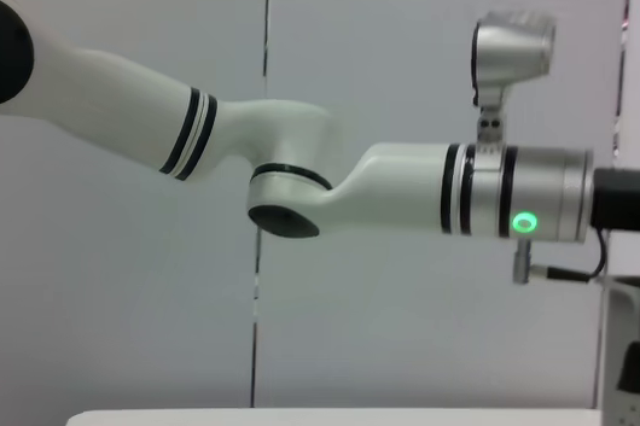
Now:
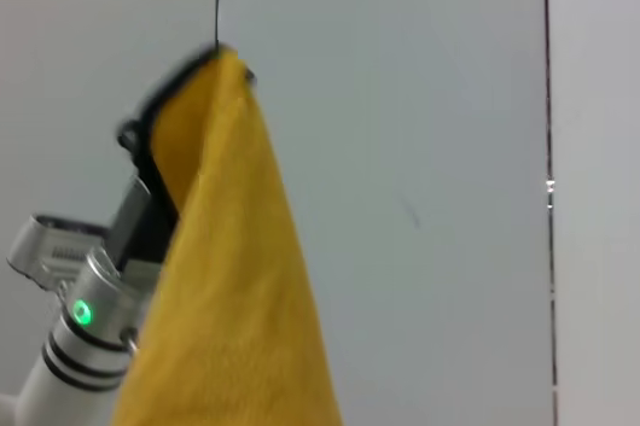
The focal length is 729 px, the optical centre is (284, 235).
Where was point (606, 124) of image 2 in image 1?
out of view
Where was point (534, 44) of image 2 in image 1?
out of view
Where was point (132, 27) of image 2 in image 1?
out of view
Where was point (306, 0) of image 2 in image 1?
out of view
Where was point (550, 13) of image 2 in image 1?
out of view
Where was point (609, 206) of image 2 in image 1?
out of view
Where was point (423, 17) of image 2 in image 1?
out of view
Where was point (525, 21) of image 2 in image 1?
out of view
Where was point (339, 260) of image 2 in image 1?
[397, 79]
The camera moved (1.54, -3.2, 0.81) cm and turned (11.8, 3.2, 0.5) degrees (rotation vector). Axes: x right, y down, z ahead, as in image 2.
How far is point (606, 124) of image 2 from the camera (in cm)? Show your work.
Same point in image 1: out of view, so can't triangulate
Depth by eye ≈ 77.9 cm
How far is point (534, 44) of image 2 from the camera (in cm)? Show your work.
Same point in image 1: out of view, so can't triangulate
Depth by eye ≈ 89.5 cm
